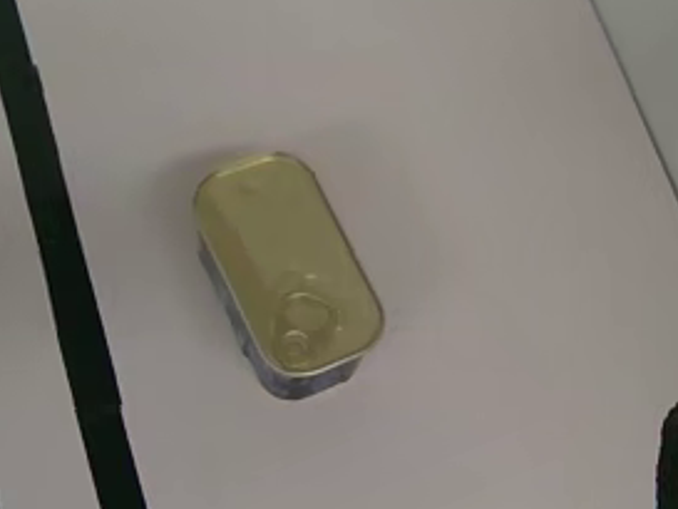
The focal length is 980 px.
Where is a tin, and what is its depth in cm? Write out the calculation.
Location: (289, 271)
Endpoints: (224, 301), (346, 240)
Span in pixels = √((346 - 224)² + (301 - 240)²) = 136 px
Physical span ≈ 5.9 cm
Distance = focal length × physical span / span in pixels = 980 × 5.9 / 136 = 42.5 cm
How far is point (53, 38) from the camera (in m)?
0.479
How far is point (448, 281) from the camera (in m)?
0.477
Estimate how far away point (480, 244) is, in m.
0.487
